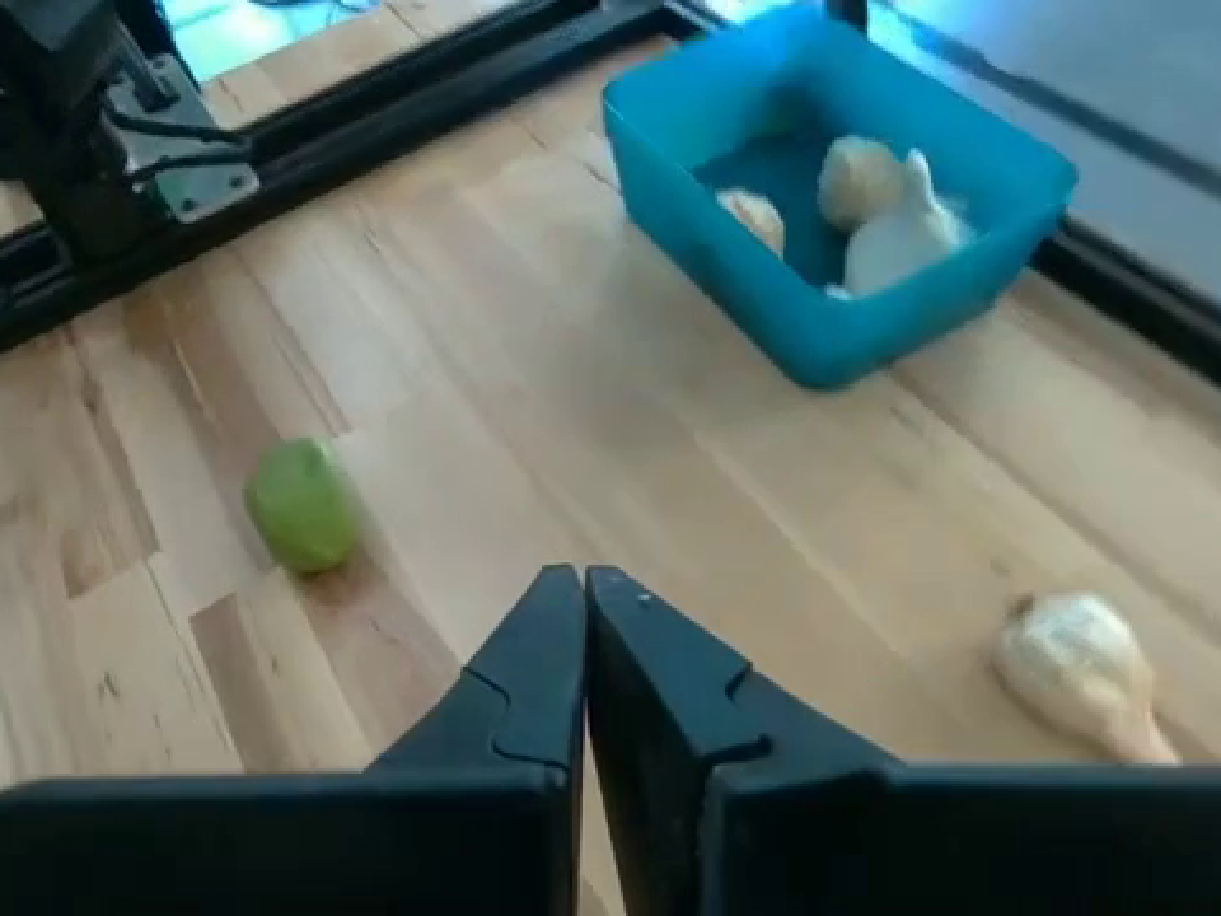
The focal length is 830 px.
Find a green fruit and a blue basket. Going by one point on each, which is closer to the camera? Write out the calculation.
Green fruit: at (293, 494), depth: about 32.6 cm
Blue basket: at (723, 115), depth: about 44.1 cm
Depths: 32.6 < 44.1
Closer to the camera: green fruit
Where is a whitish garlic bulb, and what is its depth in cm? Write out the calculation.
Position in the image: (1069, 660)
Opposite edges: (1063, 730), (1133, 639)
Apparent size = sqrt((1133 - 1063)^2 + (730 - 639)^2) = 115 px
Real size: about 3.7 cm
Depth = focal length * real size / apparent size = 830 * 3.7 / 115 = 26.7 cm
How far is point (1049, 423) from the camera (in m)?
0.336
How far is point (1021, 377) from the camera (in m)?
0.350
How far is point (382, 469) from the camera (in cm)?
37.2
